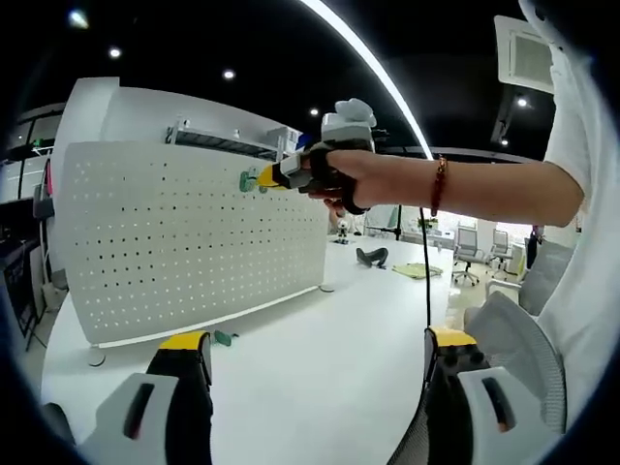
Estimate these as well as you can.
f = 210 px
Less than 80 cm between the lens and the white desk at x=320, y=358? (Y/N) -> Y
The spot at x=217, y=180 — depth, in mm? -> 366 mm
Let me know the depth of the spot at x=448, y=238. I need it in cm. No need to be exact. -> 294 cm
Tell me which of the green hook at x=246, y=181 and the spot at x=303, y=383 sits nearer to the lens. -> the spot at x=303, y=383
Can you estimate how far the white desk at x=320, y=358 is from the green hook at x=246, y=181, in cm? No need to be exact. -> 39 cm
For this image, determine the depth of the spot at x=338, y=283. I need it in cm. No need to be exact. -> 74 cm
